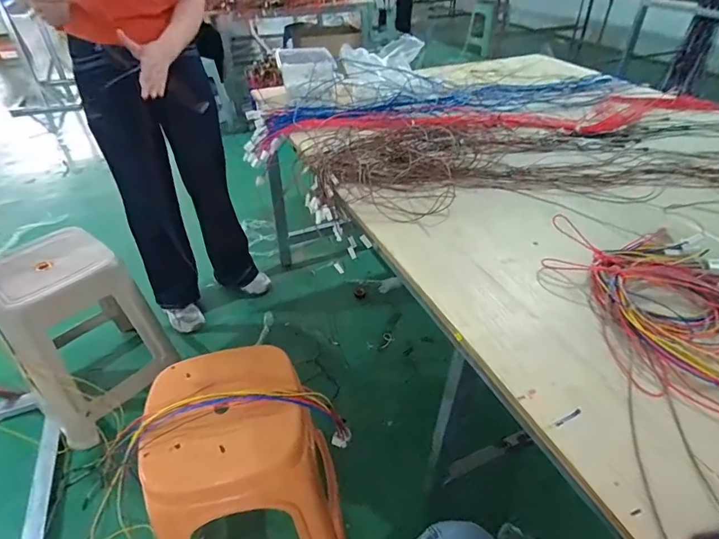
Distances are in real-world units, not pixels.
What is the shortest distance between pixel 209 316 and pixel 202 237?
0.287m

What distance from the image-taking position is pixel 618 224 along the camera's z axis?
2.530ft

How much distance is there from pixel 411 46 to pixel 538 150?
56.0cm

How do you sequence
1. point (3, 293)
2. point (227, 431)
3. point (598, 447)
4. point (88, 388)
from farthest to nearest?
point (88, 388) > point (3, 293) > point (227, 431) > point (598, 447)

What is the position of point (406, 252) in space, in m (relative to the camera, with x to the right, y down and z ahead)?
(0.076, -0.028, 0.687)

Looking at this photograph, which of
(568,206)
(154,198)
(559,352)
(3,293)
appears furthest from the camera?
(154,198)

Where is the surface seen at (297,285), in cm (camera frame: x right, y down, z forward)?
(-24.5, 6.3, 169.4)

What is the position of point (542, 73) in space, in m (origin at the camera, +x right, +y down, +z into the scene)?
(0.643, -0.687, 1.504)

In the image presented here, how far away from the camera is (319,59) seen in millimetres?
1208

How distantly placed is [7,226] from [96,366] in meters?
1.172

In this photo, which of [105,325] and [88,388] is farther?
[105,325]

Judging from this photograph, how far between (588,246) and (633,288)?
89mm

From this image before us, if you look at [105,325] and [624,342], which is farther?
[105,325]

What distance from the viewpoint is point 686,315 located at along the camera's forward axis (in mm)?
599

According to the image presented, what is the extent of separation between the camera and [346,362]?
1400mm

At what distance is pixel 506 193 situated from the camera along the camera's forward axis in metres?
0.867

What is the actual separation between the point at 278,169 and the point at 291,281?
1.414ft

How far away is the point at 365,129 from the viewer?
3.413ft

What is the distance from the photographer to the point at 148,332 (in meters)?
1.187

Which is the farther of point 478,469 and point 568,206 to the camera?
point 478,469

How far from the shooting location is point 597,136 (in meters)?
1.097

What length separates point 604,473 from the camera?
0.423m

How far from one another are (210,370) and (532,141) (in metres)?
0.889
